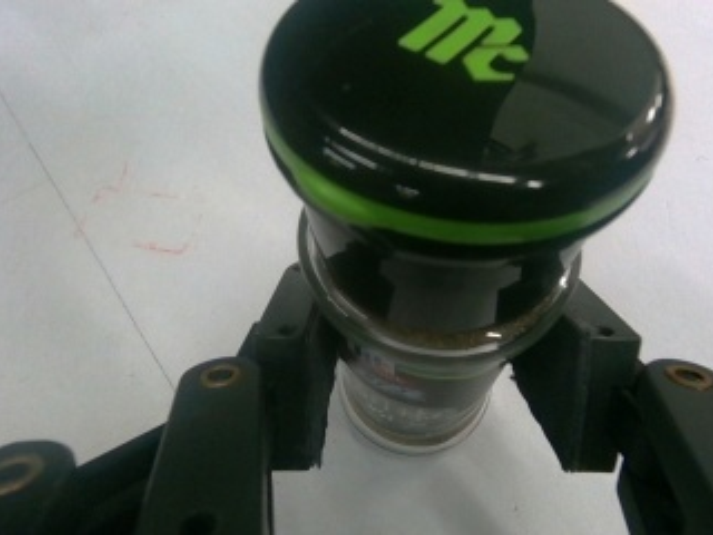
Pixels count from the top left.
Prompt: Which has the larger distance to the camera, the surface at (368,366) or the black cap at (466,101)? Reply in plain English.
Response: Looks like the surface at (368,366).

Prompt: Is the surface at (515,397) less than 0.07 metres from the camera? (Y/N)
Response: N

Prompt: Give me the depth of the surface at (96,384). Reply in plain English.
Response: Roughly 0.146 metres.

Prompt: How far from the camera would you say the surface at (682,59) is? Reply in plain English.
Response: Roughly 0.203 metres.

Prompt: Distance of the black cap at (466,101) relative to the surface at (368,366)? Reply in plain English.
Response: roughly 0.039 metres

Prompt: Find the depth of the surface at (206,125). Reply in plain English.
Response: Its depth is about 0.199 metres.

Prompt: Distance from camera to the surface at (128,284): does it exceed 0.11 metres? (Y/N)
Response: Y

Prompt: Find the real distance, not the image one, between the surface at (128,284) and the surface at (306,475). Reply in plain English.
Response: 0.086 metres

